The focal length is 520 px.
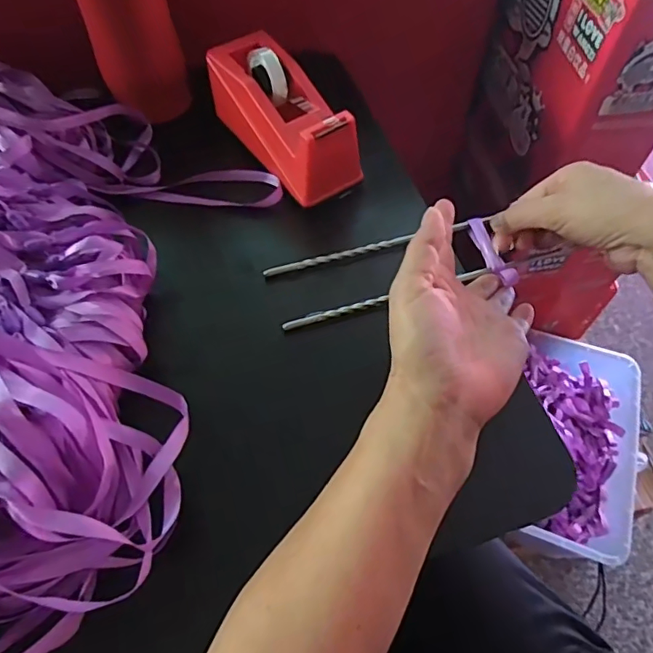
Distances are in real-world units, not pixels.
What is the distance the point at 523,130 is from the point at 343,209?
0.274 m

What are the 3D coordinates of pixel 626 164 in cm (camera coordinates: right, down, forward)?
(30.3, -16.4, 53.0)

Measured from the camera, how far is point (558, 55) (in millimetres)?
513

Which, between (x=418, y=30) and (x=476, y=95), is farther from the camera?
(x=476, y=95)

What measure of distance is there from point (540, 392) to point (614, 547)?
0.672ft

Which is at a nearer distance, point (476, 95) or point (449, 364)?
point (449, 364)

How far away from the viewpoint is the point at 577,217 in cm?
33.5

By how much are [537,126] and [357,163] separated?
265 millimetres

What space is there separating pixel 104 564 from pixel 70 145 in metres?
0.321

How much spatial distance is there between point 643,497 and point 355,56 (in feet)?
2.453

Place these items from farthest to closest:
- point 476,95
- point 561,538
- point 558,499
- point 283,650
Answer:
point 476,95, point 561,538, point 558,499, point 283,650

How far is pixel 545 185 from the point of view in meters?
0.376

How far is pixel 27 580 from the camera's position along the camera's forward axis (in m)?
0.257

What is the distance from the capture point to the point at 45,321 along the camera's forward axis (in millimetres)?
327

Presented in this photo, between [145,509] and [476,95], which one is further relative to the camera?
[476,95]

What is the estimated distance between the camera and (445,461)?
267 millimetres

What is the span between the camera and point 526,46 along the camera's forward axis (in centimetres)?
56.9

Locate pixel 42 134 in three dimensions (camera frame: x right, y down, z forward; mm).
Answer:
(-228, -154, 420)

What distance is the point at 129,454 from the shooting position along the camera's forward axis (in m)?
0.290

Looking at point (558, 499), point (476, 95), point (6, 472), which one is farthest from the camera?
point (476, 95)

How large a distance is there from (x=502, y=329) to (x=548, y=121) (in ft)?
1.115

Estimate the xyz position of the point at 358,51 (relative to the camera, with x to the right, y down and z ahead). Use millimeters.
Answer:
(32, -281, 536)

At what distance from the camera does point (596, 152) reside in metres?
0.514
